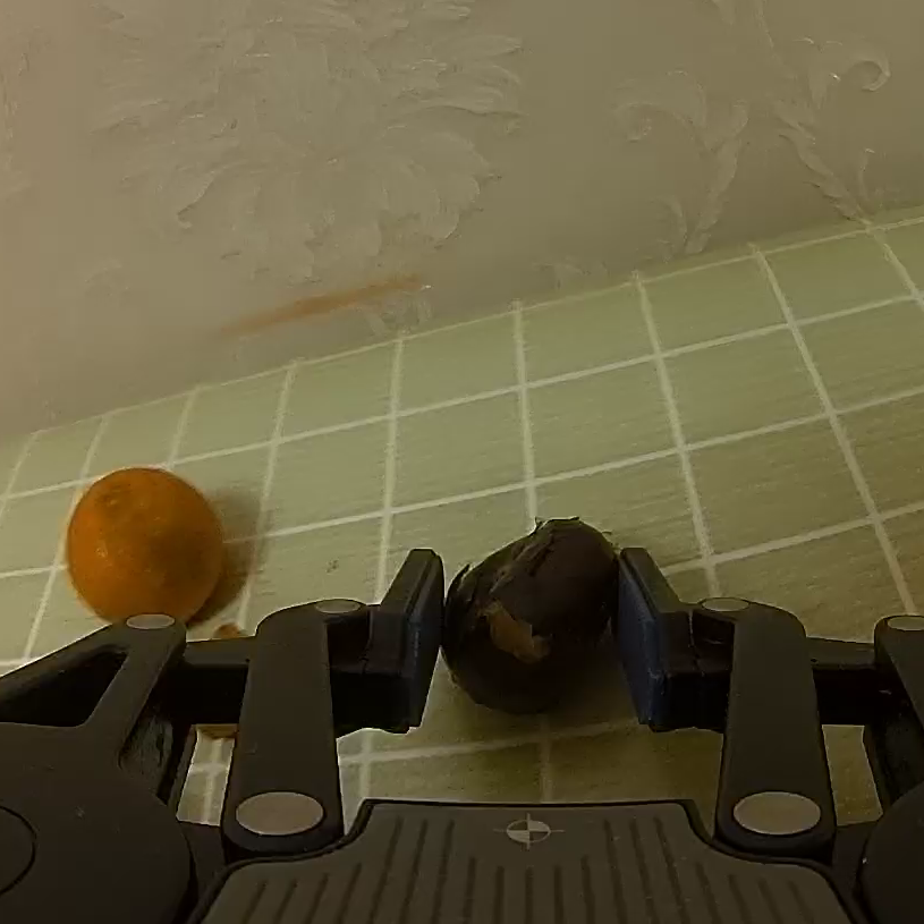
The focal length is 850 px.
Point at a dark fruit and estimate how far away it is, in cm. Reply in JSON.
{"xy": [526, 618], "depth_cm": 12.5}
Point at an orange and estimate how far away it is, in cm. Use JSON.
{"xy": [142, 541], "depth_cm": 18.3}
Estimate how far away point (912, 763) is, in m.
0.068
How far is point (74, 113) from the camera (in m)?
0.238
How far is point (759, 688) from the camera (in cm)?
7.7
